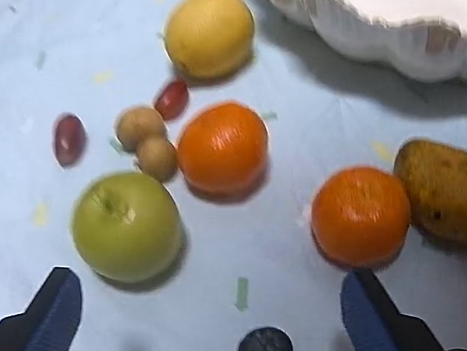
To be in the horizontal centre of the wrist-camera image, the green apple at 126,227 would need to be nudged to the right.
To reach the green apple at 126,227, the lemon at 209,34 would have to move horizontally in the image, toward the left.
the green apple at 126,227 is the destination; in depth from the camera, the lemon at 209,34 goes closer
